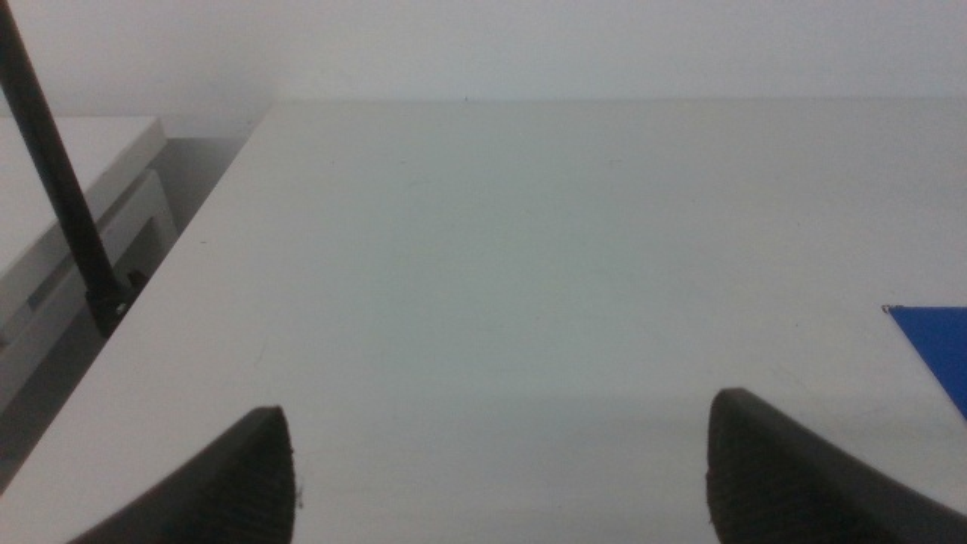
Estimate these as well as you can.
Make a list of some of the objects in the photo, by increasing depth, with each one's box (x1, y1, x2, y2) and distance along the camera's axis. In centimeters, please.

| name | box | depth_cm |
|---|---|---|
| white table | [0, 100, 967, 544] | 35.5 |
| black metal pole | [0, 0, 136, 335] | 42.6 |
| white table | [0, 116, 177, 410] | 44.0 |

